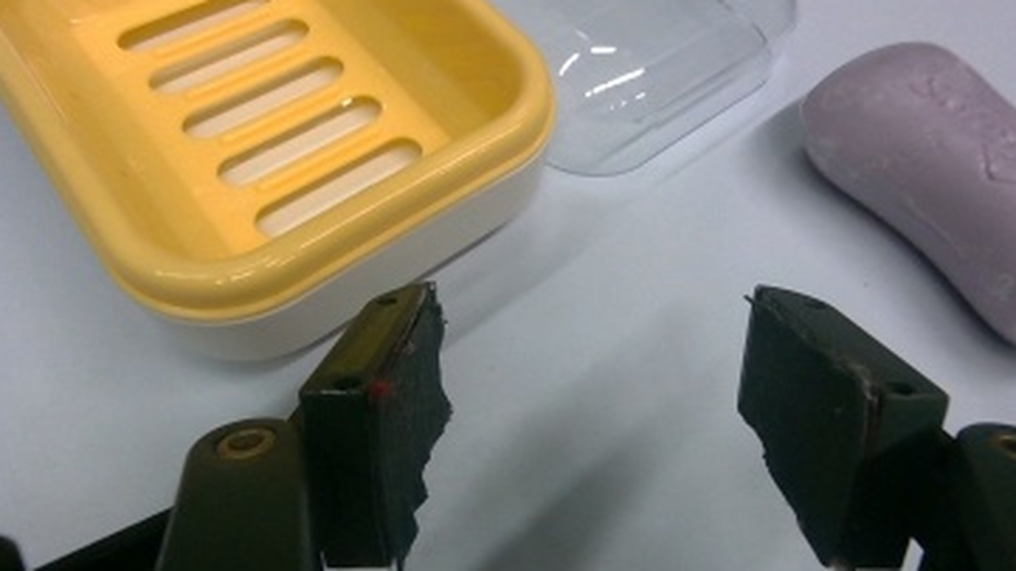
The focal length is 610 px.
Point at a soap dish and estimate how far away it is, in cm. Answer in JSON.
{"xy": [260, 130], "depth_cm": 14.7}
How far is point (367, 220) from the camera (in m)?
0.109
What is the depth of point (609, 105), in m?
0.175
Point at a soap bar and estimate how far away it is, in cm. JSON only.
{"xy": [992, 189], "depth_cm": 13.9}
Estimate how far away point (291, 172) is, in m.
0.143
